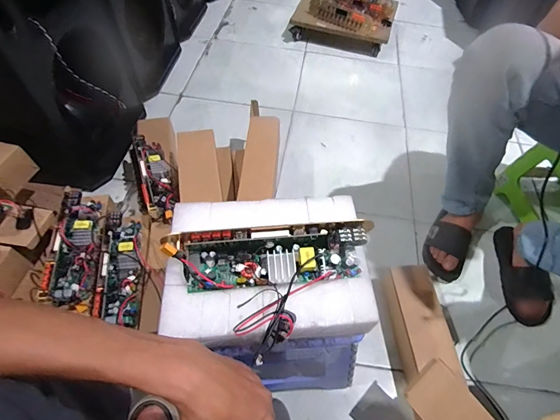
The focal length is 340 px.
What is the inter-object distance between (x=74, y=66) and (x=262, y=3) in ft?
3.470

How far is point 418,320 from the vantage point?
690 millimetres

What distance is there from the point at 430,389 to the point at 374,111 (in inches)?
36.57

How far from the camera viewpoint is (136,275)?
72.0cm

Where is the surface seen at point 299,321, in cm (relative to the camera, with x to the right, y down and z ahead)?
(2.8, 14.7, 44.3)

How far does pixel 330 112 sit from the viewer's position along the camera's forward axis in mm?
1178

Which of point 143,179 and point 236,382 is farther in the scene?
point 143,179

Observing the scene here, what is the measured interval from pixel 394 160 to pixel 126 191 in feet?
2.595

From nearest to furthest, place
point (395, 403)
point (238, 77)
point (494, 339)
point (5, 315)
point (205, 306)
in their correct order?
1. point (5, 315)
2. point (205, 306)
3. point (395, 403)
4. point (494, 339)
5. point (238, 77)

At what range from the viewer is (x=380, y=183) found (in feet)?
3.252

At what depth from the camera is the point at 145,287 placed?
2.381ft

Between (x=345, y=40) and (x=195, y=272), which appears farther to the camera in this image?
(x=345, y=40)

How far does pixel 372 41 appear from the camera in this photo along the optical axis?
4.329ft

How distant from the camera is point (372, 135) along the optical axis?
110.7cm

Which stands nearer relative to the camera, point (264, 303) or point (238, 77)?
point (264, 303)

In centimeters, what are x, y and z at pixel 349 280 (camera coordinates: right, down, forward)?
(10.1, 10.1, 47.7)

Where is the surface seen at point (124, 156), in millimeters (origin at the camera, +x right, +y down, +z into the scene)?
(-446, -155, 1012)

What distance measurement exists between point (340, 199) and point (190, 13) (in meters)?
1.254

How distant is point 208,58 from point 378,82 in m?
0.666

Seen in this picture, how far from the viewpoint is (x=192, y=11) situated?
1.427 meters

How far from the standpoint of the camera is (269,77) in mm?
1303

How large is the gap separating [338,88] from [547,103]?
83.8cm

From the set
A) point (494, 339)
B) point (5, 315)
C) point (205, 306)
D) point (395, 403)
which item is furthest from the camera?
point (494, 339)
